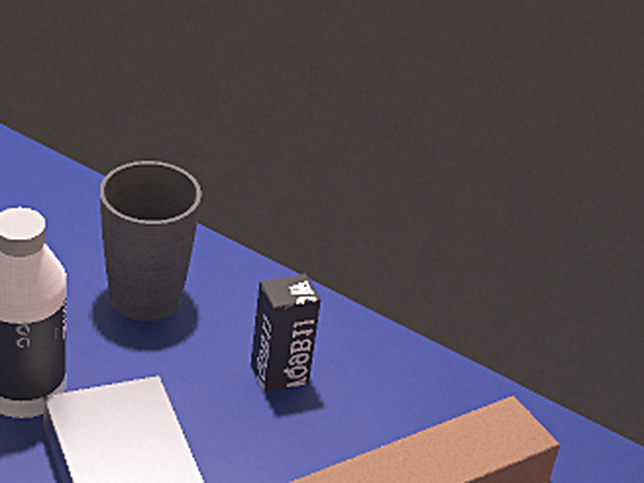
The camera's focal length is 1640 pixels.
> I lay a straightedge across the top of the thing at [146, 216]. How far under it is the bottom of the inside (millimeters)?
85 mm
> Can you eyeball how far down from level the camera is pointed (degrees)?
39 degrees
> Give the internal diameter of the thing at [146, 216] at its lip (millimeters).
60 mm
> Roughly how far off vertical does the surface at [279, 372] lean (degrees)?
0 degrees
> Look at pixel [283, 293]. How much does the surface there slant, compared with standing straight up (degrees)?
89 degrees
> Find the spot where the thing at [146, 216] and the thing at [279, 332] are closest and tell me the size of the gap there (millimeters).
63 mm
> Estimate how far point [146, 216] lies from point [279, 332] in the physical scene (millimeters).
143 mm
